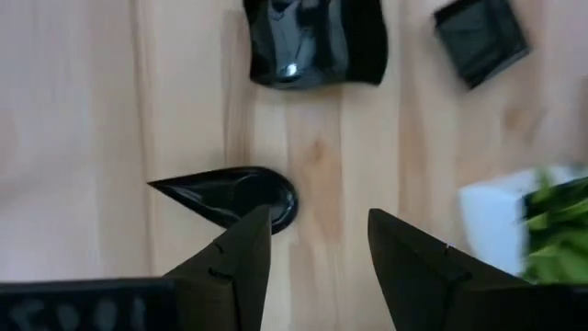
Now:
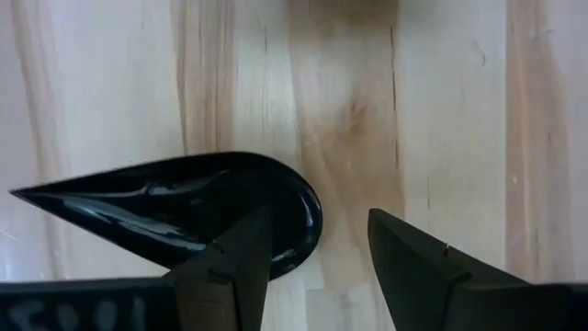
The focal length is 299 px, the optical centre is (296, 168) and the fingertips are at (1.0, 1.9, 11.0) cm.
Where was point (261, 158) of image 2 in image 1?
[267, 170]
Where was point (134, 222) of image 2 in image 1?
[205, 199]
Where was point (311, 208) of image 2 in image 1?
[292, 199]
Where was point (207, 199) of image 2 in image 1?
[236, 192]
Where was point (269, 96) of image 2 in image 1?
[273, 136]
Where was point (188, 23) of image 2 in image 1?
[231, 95]
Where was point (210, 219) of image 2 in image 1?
[241, 201]
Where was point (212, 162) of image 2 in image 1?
[243, 171]
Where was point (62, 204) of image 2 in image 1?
[173, 191]
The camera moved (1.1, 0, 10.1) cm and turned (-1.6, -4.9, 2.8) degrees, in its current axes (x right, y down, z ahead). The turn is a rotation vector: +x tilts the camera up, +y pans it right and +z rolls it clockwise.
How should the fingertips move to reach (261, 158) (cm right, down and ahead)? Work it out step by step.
Match in image 1: (267, 170)
Lens distortion: small
Without the rotation = (267, 170) rotated by (1.6, 4.9, -2.8) degrees = (293, 162)
Shift in x = 293 − 261 = 32 px
Pixels from centre = 293 − 296 = -3 px
Depth = (focal length × move right − pixels from centre × move ahead) / shift = (299 × 1.1 − (-3) × 10.1) / 32 = (328.9 − (-30.3)) / 32 = 359.2 / 32 = 11.2 cm
Right of the camera = (x − centre x) × depth / focal length = (261 − 296) × 11.2 / 299 = -1.3 cm
Down from the camera = (y − centre y) × depth / focal length = (158 − 168) × 11.2 / 299 = -0.4 cm
From the fingertips = (right, down, depth) − fingertips = (-1.3, -0.4, 11.2) − (1.0, 1.9, 11.0) = (-2.3, -2.3, 0.2) cm
Would closing now pinch that exact spot? no
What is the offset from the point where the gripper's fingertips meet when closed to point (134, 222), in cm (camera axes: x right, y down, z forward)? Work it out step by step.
Match in image 1: (205, 199)
Lens distortion: small
Without the rotation = (205, 199) rotated by (1.6, 4.9, -2.8) degrees = (234, 194)
Shift in x = 234 − 134 = 100 px
Pixels from centre = 234 − 296 = -62 px
Depth = (focal length × move right − pixels from centre × move ahead) / shift = (299 × 1.1 − (-62) × 10.1) / 100 = (328.9 − (-626.2)) / 100 = 955.1 / 100 = 9.6 cm
Right of the camera = (x − centre x) × depth / focal length = (134 − 296) × 9.6 / 299 = -5.2 cm
Down from the camera = (y − centre y) × depth / focal length = (222 − 168) × 9.6 / 299 = 1.7 cm
From the fingertips = (right, down, depth) − fingertips = (-5.2, 1.7, 9.6) − (1.0, 1.9, 11.0) = (-6.2, -0.2, -1.4) cm
Would closing now pinch that exact spot? no
